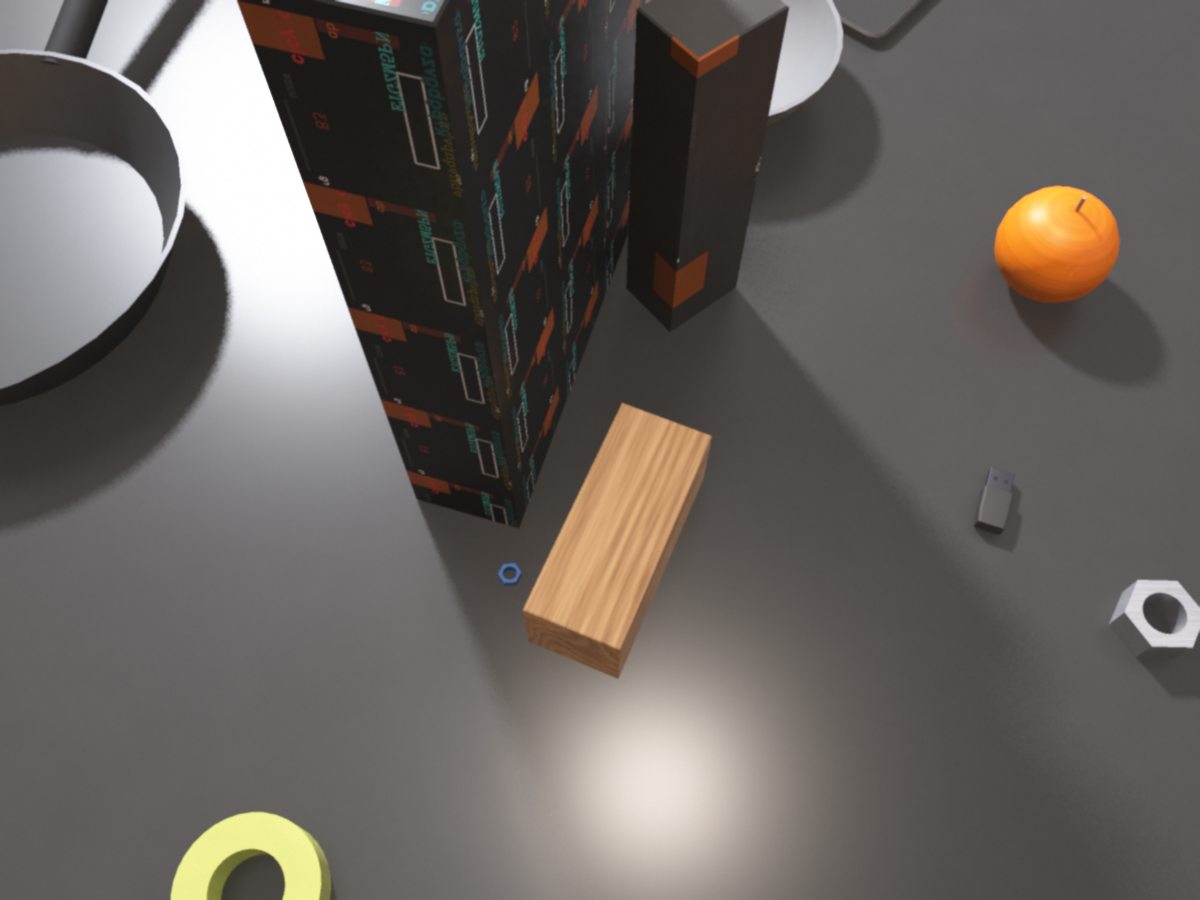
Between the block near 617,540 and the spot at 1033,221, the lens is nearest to the block near 617,540.
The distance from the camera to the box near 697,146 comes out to 0.466 metres.
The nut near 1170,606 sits 0.509 metres from the camera.
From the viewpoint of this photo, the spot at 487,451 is 0.467 metres away.
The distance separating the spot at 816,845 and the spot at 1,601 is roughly 0.398 metres.
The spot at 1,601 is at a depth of 0.519 metres.
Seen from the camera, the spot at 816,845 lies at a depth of 0.469 metres.
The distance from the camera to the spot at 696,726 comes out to 0.492 metres.
